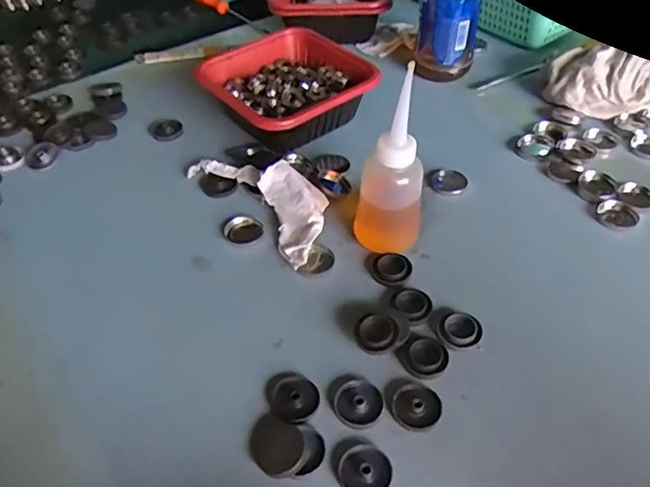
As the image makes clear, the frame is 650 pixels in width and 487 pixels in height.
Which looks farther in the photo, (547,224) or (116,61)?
(116,61)

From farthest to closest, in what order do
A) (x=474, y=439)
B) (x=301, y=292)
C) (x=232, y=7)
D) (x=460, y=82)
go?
(x=232, y=7)
(x=460, y=82)
(x=301, y=292)
(x=474, y=439)

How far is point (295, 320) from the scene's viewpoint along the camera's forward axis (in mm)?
433

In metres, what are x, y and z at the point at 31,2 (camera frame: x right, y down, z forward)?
(-0.408, -0.335, 0.786)

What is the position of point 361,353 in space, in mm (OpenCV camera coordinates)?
(26, 79, 407)

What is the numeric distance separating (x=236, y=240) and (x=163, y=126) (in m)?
0.186

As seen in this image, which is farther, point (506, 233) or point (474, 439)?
point (506, 233)

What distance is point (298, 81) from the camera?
593mm

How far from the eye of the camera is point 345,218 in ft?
1.667

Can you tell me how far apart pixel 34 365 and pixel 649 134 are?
0.613 m

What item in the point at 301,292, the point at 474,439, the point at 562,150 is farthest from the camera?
the point at 562,150

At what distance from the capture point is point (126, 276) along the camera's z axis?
475 millimetres

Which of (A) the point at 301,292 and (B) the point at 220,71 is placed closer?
(A) the point at 301,292

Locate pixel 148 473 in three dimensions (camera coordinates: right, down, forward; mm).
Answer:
(-111, 144, 353)

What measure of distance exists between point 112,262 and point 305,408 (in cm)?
22.0

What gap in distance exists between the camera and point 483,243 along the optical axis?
49.2 cm

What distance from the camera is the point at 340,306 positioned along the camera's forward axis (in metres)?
0.440

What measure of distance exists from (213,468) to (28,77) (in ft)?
1.693

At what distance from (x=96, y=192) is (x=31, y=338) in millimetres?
159

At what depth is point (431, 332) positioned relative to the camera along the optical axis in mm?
416

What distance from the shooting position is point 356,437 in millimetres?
367

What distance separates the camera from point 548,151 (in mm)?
563

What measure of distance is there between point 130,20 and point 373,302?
53.6 centimetres
